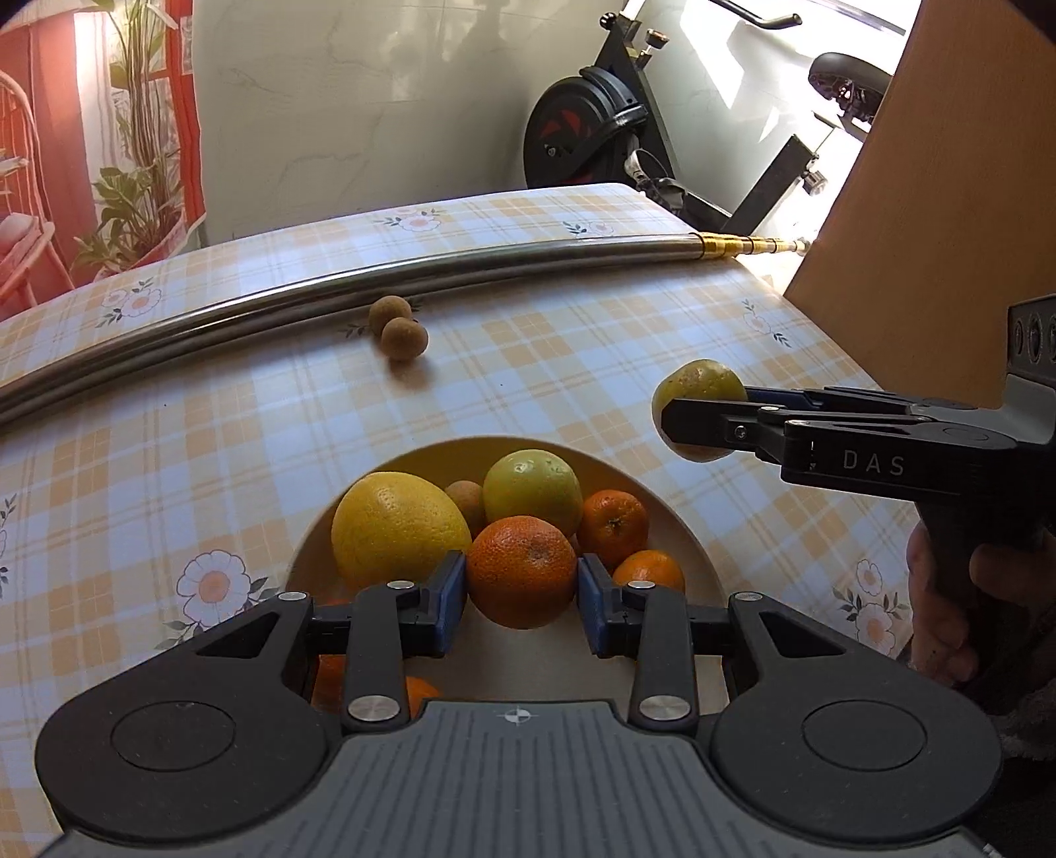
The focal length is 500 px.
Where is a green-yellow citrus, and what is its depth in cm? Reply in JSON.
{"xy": [532, 489], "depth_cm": 20.6}
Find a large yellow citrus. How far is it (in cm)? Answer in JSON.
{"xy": [396, 525], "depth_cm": 17.2}
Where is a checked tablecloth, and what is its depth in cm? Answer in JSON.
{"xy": [198, 449], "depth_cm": 23.5}
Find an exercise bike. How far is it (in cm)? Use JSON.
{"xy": [594, 138], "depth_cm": 101.4}
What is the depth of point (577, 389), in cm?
31.3
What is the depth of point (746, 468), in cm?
29.7
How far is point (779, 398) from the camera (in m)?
0.210
